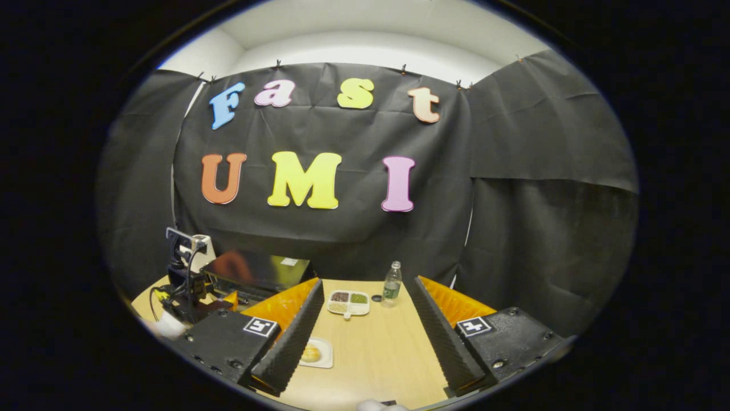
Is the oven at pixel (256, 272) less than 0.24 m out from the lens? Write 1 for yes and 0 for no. 0
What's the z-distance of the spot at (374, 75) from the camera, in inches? 33.2 in
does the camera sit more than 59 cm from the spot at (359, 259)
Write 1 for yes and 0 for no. 1
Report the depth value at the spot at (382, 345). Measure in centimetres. 41.2 cm
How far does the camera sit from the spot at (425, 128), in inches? 35.5 in
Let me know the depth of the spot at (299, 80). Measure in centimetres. 76.4 cm
